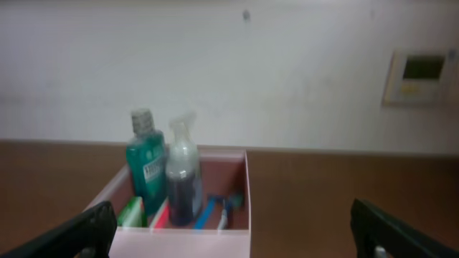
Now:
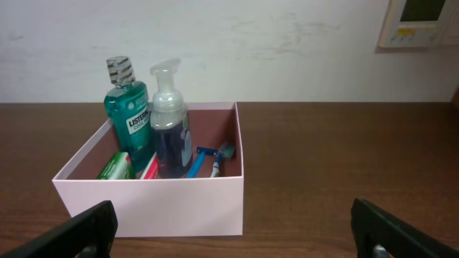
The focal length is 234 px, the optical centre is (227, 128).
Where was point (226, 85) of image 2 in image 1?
[237, 131]
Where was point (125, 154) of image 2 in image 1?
[139, 199]
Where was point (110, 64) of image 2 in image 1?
[133, 116]
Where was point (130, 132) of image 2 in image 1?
[146, 178]
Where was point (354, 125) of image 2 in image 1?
[363, 177]
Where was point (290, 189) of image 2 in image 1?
[296, 243]
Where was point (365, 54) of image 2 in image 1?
[371, 107]
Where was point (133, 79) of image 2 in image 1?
[152, 129]
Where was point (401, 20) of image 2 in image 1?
[404, 77]
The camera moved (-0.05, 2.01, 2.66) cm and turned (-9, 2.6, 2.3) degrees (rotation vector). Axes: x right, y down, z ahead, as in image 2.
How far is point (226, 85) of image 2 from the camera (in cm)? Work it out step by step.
Same point in image 1: (237, 131)
Lens distortion: small
Corrected for the turn = (237, 131) rotated by (9, -2.6, -2.3) degrees = (226, 94)
Shift in y = 94 − 85 = 9 px, too small to triangulate
Depth by eye ≈ 61.0 cm
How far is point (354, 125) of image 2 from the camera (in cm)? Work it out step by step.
Same point in image 1: (363, 177)
Lens distortion: small
Corrected for the turn = (363, 177) rotated by (9, -2.6, -2.3) degrees = (348, 134)
Shift in y = 134 − 125 = 9 px, too small to triangulate
Depth by eye ≈ 50.4 cm
